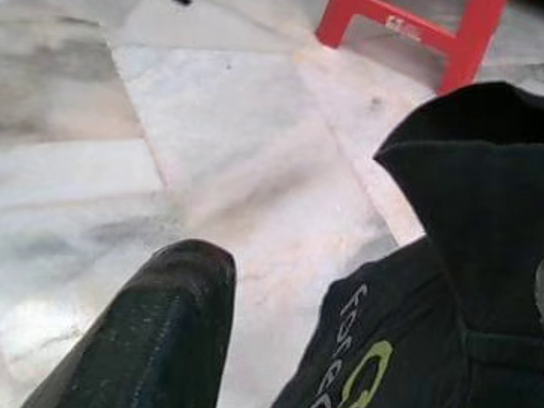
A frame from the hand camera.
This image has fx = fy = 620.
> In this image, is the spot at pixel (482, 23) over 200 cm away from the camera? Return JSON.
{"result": false}
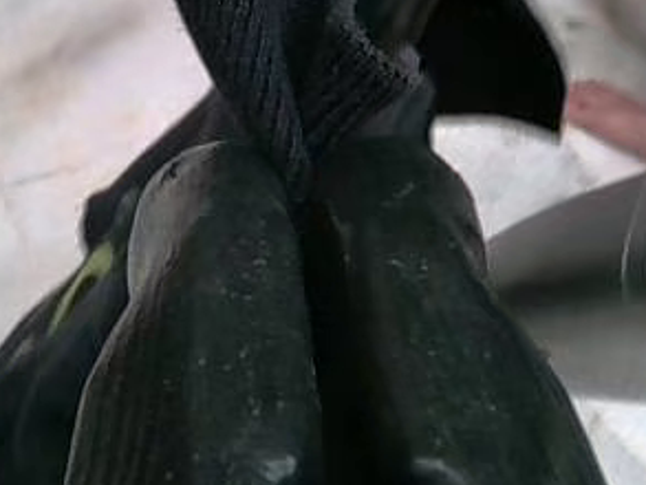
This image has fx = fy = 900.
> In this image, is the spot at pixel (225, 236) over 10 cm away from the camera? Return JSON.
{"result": false}
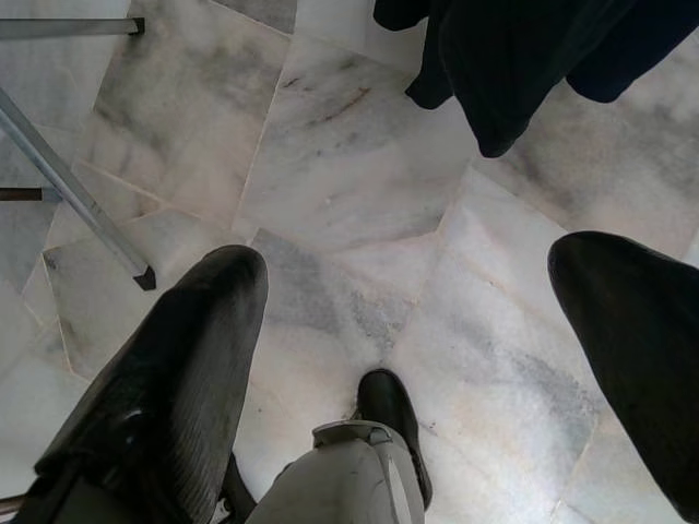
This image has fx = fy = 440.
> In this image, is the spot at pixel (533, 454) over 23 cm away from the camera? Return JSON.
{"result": true}
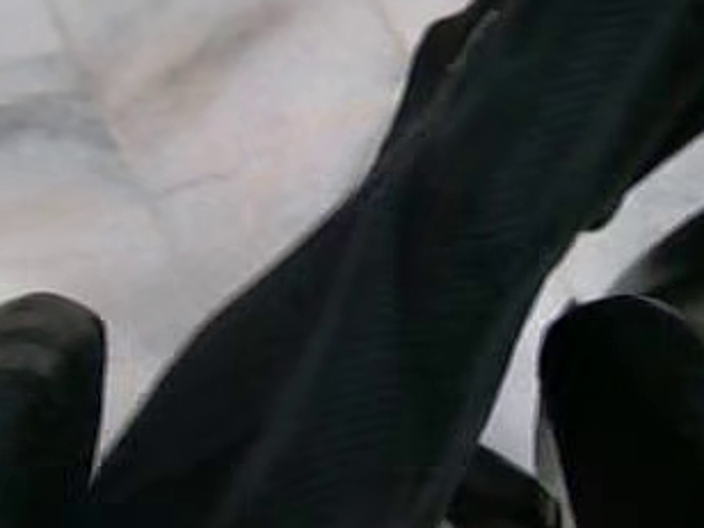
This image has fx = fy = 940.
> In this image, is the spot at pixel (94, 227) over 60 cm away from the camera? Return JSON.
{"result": true}
